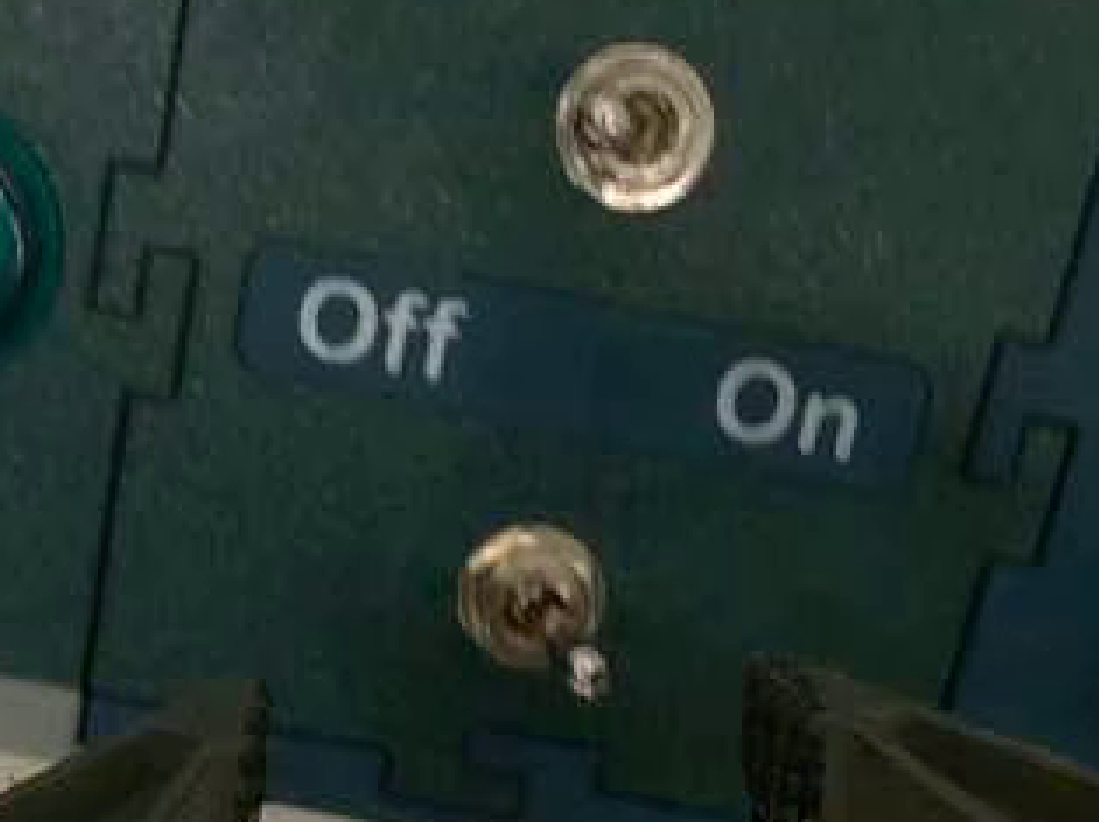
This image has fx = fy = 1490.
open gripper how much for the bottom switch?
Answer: The width of the bottom switch is 17 mm.
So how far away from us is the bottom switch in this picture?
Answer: Along the camera's viewing axis, the bottom switch is 168 mm out.
